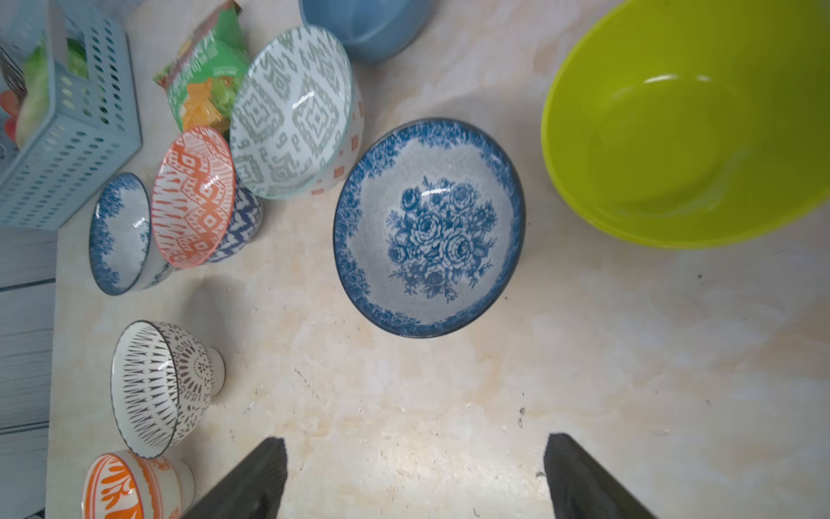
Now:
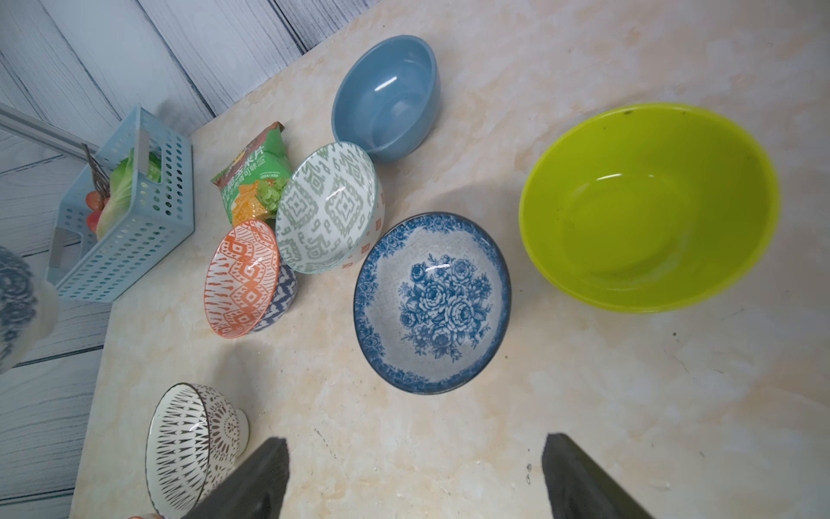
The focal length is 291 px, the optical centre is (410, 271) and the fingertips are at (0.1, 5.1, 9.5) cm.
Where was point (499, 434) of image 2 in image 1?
[492, 378]
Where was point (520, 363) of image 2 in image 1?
[521, 305]
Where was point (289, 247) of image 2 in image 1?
[248, 164]
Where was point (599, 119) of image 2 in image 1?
out of view
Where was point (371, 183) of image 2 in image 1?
[348, 89]
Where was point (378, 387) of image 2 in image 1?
[362, 328]
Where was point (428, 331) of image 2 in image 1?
[419, 268]
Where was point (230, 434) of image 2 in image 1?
[201, 374]
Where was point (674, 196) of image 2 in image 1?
[734, 108]
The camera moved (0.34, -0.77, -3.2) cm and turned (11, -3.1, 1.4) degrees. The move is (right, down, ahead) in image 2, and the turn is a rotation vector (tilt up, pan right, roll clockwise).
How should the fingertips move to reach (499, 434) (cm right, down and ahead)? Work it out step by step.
Same point in image 1: (492, 378)
Lens distortion: small
Corrected for the turn = (492, 378) rotated by (-11, 3.1, -1.4) degrees = (522, 447)
Disparity in x = 522 − 499 = 23 px
Pixels from centre = 522 − 410 = 112 px
Depth = (focal length × move right − pixels from centre × move ahead) / disparity = (291 × 0.34 − 112 × (-3.2)) / 23 = (98.94 − (-358.4)) / 23 = 457.34 / 23 = 19.9 cm
Right of the camera ≈ 6.0 cm
Down from the camera ≈ 10.4 cm
From the fingertips = (right, down, depth) − fingertips = (6.0, 10.4, 19.9) − (0.1, 5.1, 9.5) = (5.9, 5.3, 10.4) cm
Would closing now pinch that exact spot? no
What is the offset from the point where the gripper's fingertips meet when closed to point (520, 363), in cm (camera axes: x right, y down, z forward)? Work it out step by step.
Same point in image 1: (521, 305)
Lens distortion: small
Corrected for the turn = (521, 305) rotated by (-11, 3.1, -1.4) degrees = (546, 362)
Disparity in x = 546 − 520 = 26 px
Pixels from centre = 546 − 410 = 136 px
Depth = (focal length × move right − pixels from centre × move ahead) / disparity = (291 × 0.34 − 136 × (-3.2)) / 26 = (98.94 − (-435.2)) / 26 = 534.14 / 26 = 20.5 cm
Right of the camera ≈ 7.7 cm
Down from the camera ≈ 6.0 cm
From the fingertips = (right, down, depth) − fingertips = (7.7, 6.0, 20.5) − (0.1, 5.1, 9.5) = (7.6, 0.9, 11.0) cm
Would closing now pinch that exact spot? no
